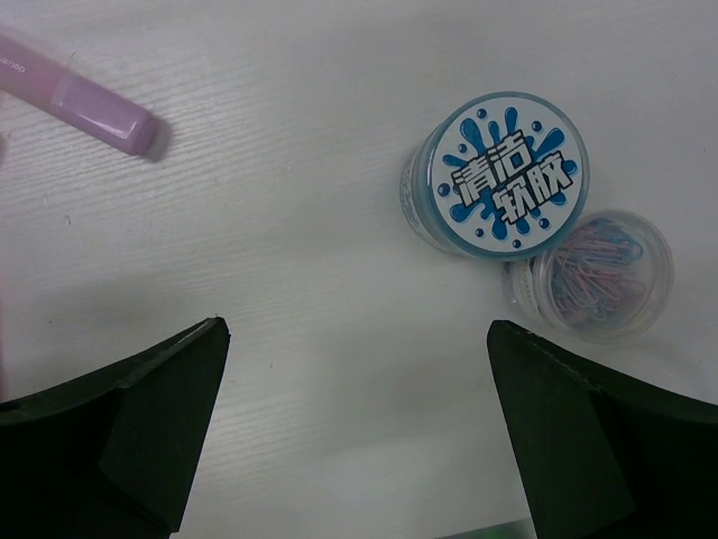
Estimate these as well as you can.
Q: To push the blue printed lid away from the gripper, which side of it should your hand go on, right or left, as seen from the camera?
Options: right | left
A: left
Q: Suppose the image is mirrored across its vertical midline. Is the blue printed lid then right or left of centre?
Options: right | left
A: left
